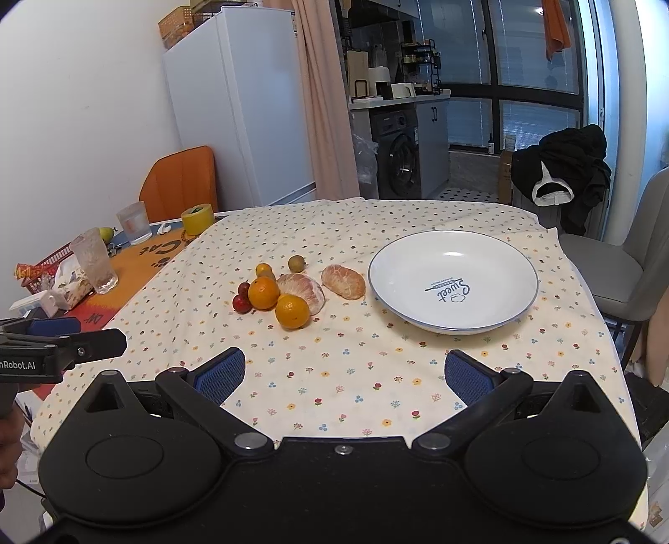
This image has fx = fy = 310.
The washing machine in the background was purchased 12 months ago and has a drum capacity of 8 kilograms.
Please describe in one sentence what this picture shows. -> A black robotic gripper faces a table with a patterned cloth, on which there are several small fruits and a large shallow dish, with a kitchen area in the background.
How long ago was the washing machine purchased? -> The washing machine was purchased 12 months ago.
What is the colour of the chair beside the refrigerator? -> Orange
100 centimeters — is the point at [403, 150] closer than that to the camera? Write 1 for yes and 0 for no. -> 0
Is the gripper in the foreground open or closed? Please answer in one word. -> Open
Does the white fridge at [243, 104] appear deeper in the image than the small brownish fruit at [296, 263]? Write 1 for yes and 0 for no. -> 1
